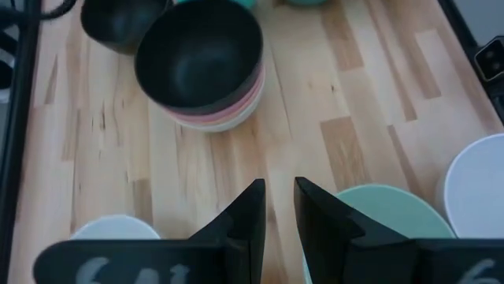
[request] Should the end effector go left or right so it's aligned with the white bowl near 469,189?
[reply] Right
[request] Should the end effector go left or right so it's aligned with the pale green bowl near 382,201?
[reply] Right
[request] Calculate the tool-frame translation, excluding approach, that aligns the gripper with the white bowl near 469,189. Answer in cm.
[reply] 23.1 cm to the right, then 8.9 cm down
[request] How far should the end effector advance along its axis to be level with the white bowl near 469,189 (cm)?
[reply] Approximately 15.3 cm
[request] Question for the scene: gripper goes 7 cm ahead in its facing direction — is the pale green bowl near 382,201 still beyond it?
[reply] Yes
